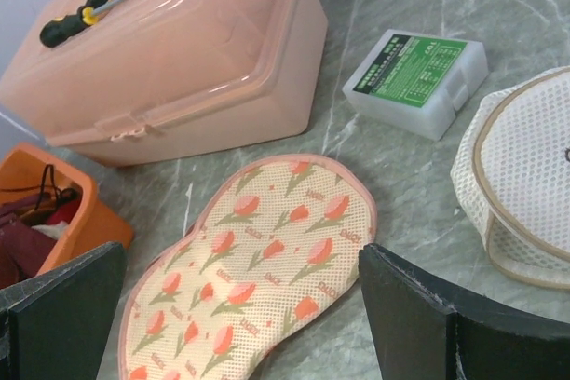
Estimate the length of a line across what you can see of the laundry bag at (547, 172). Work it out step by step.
True size ≈ 16.2 cm
Edges: (547, 71), (547, 286)
Size in the image = 286 - 71 = 215 px
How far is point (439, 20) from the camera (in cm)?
44.5
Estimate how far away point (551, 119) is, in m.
0.29
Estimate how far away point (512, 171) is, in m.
0.29
